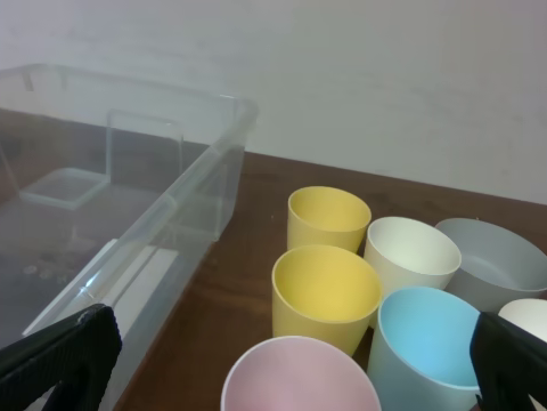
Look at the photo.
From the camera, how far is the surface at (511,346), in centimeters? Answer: Approx. 7.4 centimeters.
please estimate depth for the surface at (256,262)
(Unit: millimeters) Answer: Approx. 386 millimeters.
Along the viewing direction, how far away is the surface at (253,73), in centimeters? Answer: Approx. 56.3 centimeters.
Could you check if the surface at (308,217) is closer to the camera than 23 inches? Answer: Yes.
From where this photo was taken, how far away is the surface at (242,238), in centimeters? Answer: Approx. 42.0 centimeters.
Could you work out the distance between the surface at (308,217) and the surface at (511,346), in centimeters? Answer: Approx. 28.8 centimeters.
